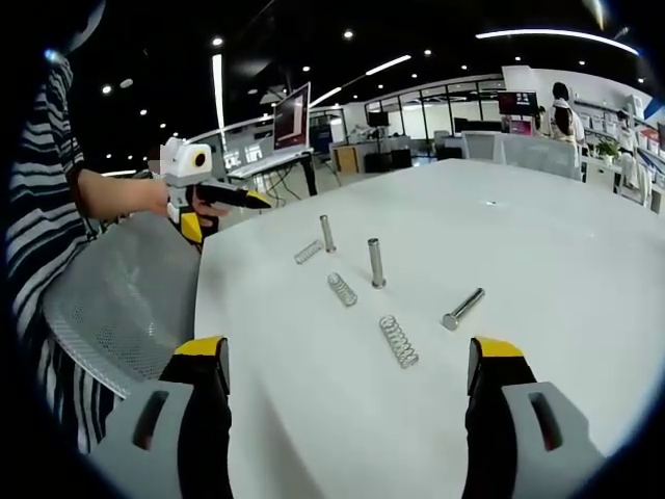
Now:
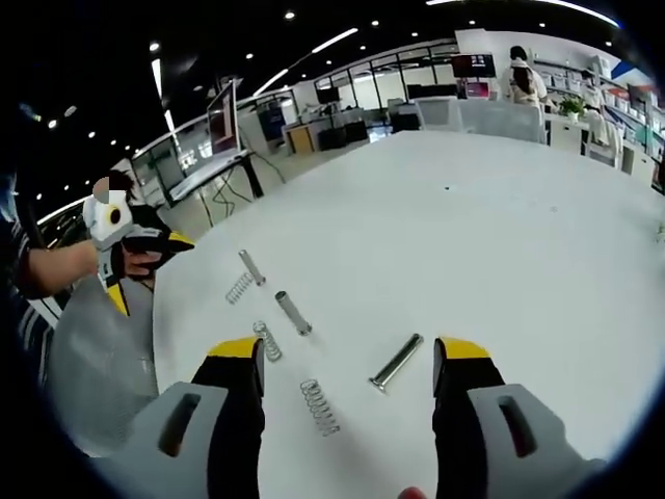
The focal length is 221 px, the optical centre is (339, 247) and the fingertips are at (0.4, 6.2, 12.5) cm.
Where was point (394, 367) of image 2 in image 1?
[465, 306]
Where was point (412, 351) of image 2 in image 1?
[478, 298]
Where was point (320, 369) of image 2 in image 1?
[395, 310]
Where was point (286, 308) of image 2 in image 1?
[373, 254]
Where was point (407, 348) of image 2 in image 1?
[475, 296]
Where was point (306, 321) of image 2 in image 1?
[382, 275]
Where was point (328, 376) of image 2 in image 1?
[404, 315]
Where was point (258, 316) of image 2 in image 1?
[331, 271]
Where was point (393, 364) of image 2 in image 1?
[465, 304]
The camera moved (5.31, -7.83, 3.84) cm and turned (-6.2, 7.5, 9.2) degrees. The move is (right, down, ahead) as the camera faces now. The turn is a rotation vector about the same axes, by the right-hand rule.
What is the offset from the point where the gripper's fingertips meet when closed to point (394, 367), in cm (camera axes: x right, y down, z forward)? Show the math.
Same point in image 1: (465, 306)
Lens distortion: too large to triangulate
Estimated depth ≈ 15.6 cm
Right of the camera ≈ 4.4 cm
Down from the camera ≈ 9.7 cm
From the fingertips = (right, down, depth) − fingertips = (4.4, 9.7, 15.6) − (0.4, 6.2, 12.5) = (4.0, 3.5, 3.1) cm
If I closed now, would that point be between the fingertips? no
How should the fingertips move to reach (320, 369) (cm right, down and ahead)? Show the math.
Same point in image 1: (395, 310)
Lens distortion: too large to triangulate
Estimated depth ≈ 17.8 cm
Right of the camera ≈ -1.7 cm
Down from the camera ≈ 11.1 cm
From the fingertips = (right, down, depth) − fingertips = (-1.7, 11.1, 17.8) − (0.4, 6.2, 12.5) = (-2.1, 4.9, 5.3) cm
If I closed now, would that point be between the fingertips? no
